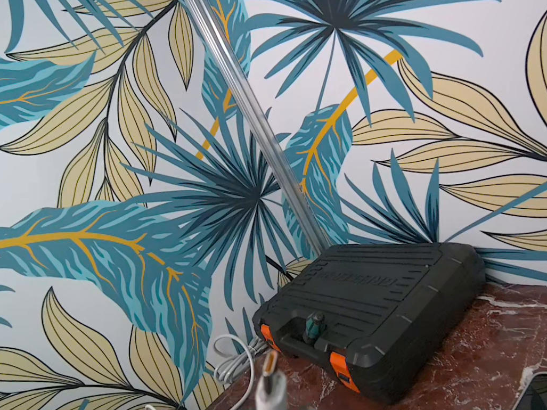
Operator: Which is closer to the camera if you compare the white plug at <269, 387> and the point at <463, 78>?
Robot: I'd say the white plug at <269, 387>.
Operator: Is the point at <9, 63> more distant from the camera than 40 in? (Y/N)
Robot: N
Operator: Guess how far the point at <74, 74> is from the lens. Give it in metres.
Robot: 0.68 m.
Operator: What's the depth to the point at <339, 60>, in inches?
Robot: Maybe 25 in.
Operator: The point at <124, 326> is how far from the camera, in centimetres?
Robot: About 68 cm from the camera.
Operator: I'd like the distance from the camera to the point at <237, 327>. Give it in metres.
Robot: Its depth is about 0.80 m.
